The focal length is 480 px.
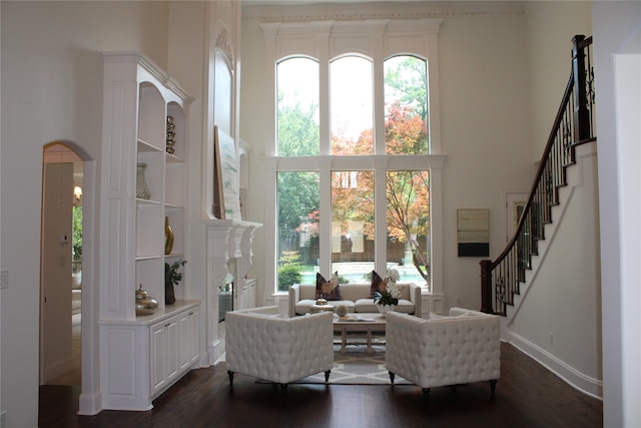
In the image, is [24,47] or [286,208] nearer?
[24,47]

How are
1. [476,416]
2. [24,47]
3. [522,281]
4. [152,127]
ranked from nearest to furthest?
[24,47] < [476,416] < [152,127] < [522,281]

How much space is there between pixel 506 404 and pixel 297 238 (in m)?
5.48

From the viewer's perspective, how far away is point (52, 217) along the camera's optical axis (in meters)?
5.40

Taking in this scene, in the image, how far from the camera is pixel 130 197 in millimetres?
4457

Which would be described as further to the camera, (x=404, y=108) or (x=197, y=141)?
(x=404, y=108)

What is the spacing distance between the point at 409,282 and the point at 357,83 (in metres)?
4.02

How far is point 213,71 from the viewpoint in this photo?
6309mm

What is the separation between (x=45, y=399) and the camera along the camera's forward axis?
460 cm

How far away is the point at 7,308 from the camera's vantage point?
3.24 m

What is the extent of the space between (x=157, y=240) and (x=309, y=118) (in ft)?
16.7

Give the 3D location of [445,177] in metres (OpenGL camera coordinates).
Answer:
(2.41, 0.70, -9.22)

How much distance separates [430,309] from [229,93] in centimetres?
535

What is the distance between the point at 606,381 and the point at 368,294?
19.8 ft

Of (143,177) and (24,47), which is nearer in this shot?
(24,47)

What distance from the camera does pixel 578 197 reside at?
508 cm

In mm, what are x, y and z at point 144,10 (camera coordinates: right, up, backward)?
(-2003, 2317, -5441)

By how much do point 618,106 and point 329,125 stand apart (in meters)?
6.87

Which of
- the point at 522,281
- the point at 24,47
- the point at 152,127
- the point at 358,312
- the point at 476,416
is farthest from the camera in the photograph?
the point at 358,312

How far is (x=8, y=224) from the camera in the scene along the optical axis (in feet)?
10.7

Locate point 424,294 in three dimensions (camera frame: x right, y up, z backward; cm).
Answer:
(198, -153, -910)

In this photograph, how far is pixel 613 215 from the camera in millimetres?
2801

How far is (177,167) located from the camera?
5957mm
